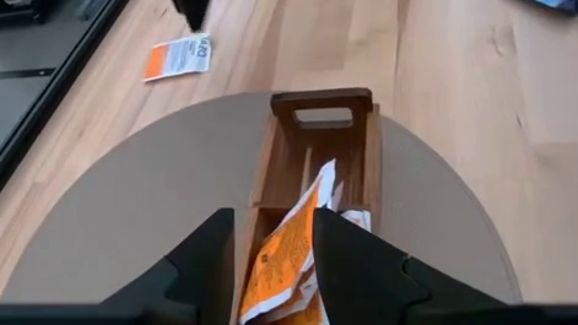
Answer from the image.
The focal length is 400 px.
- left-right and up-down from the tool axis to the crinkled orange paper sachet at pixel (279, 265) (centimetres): 1.0 to the right, 6.6 down
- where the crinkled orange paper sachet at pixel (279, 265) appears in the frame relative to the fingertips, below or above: below
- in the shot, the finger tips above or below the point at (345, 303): above
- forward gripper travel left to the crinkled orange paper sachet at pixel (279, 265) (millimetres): 78
